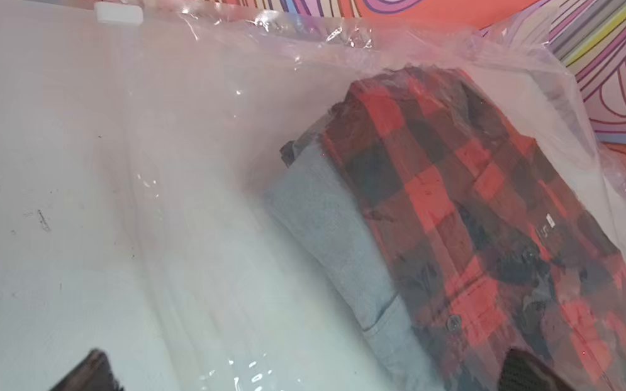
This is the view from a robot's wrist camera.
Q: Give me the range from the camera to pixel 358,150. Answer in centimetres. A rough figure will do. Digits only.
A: 34
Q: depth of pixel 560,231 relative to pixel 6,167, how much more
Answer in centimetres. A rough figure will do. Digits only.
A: 11
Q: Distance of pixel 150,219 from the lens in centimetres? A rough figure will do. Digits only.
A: 32
